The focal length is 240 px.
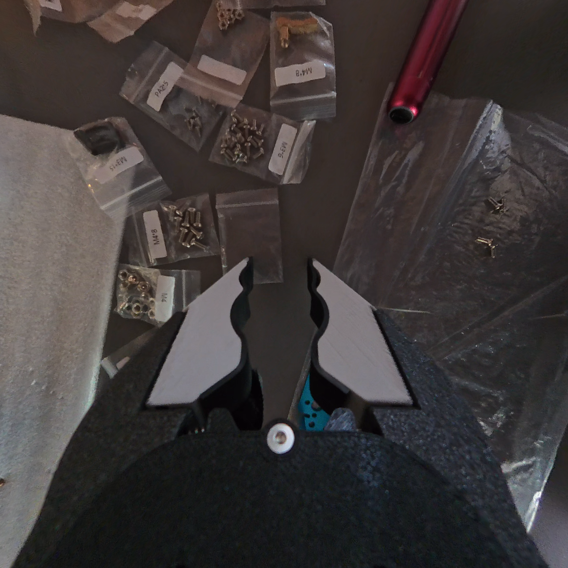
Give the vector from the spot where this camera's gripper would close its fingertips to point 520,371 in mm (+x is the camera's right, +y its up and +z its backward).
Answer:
(155, -72, -4)

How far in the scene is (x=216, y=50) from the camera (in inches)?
5.81

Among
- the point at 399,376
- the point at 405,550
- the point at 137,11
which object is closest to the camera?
the point at 405,550

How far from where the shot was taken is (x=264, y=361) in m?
0.161

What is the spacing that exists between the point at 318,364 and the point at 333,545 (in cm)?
3.9

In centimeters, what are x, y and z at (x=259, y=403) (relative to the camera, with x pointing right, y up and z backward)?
(-1.7, -8.1, -16.2)

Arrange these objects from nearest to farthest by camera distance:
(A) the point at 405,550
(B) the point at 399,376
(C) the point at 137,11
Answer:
(A) the point at 405,550 → (B) the point at 399,376 → (C) the point at 137,11

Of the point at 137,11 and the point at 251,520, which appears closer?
the point at 251,520

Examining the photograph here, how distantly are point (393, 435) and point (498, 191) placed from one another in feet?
0.562

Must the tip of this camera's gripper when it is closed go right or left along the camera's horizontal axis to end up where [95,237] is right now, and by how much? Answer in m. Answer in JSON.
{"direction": "left", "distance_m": 0.122}

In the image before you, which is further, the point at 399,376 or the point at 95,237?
the point at 95,237

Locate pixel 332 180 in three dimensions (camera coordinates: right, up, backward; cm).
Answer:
(3.1, 6.6, -15.2)

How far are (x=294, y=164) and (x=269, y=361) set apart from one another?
0.129m

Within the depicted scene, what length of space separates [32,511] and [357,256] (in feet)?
0.935

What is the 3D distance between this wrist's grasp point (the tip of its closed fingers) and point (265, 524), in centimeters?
12.5

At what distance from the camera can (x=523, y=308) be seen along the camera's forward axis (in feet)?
0.504

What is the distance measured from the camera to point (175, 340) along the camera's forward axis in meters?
0.080

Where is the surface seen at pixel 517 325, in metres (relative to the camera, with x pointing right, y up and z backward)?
(0.151, -0.027, -0.154)

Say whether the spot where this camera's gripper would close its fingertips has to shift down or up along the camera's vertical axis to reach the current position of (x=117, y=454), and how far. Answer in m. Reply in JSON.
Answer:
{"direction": "down", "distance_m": 0.052}

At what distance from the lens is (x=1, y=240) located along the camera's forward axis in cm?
15.5

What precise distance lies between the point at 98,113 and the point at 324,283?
0.180 m

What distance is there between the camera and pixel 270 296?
0.518 feet

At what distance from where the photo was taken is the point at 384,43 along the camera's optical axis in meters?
0.146

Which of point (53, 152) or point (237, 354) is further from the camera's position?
point (53, 152)

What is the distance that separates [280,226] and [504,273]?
14.7cm

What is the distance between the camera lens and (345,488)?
0.146ft

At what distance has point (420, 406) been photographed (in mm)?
62
